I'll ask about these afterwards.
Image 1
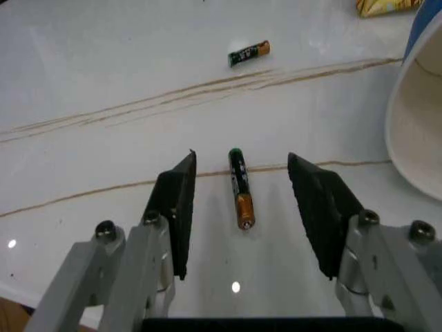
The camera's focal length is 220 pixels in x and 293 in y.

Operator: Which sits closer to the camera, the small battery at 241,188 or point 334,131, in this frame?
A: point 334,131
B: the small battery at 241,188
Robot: B: the small battery at 241,188
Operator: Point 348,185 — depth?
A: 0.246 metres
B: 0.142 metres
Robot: B: 0.142 metres
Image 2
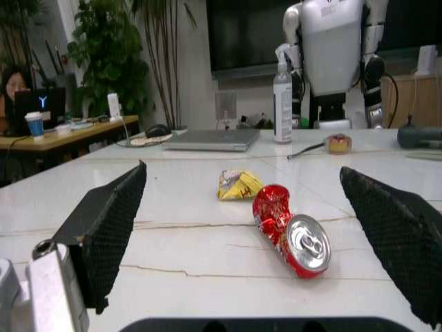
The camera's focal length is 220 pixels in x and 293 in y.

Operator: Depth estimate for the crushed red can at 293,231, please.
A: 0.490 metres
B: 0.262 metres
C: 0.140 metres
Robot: B: 0.262 metres
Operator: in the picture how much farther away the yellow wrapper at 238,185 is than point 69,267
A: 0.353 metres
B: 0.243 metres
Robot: A: 0.353 metres
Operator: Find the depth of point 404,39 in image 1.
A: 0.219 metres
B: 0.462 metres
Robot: A: 0.219 metres
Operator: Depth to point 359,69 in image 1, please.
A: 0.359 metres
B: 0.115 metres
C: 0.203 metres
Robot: C: 0.203 metres
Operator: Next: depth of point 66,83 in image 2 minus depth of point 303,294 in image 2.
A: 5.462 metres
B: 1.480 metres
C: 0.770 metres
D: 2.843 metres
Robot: D: 2.843 metres
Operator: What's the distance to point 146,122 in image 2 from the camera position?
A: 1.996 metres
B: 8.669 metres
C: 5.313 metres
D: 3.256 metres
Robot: D: 3.256 metres
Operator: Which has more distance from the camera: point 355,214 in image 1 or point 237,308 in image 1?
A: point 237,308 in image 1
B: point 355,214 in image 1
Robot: A: point 237,308 in image 1
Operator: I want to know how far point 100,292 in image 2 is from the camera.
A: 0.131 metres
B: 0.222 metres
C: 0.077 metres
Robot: C: 0.077 metres
